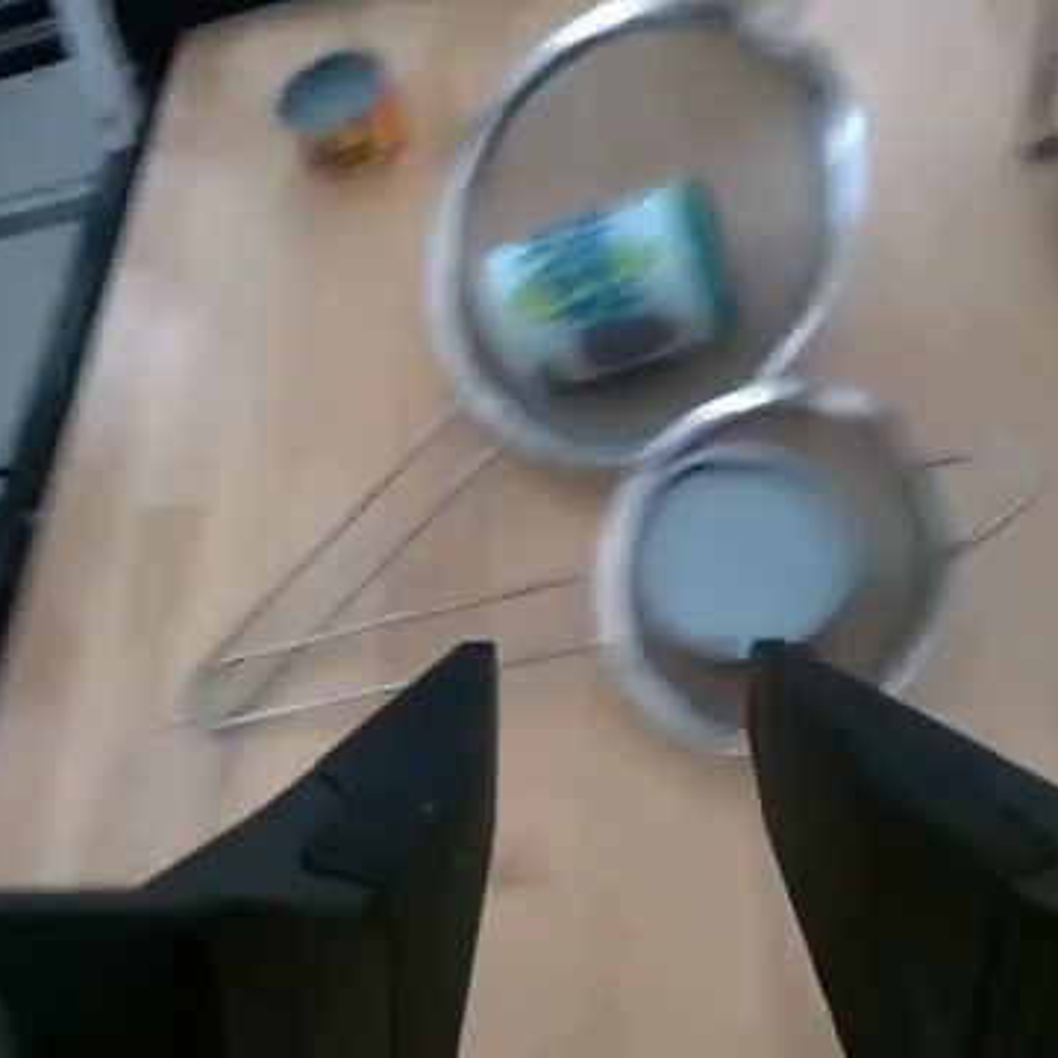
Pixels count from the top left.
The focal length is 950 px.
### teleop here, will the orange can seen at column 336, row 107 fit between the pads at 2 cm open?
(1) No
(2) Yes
1

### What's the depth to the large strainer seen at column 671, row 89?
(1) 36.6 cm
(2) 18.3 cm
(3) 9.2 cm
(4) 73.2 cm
1

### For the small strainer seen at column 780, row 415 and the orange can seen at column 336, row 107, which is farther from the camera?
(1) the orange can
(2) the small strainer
1

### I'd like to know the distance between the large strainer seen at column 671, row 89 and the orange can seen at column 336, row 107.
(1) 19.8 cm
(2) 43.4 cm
1

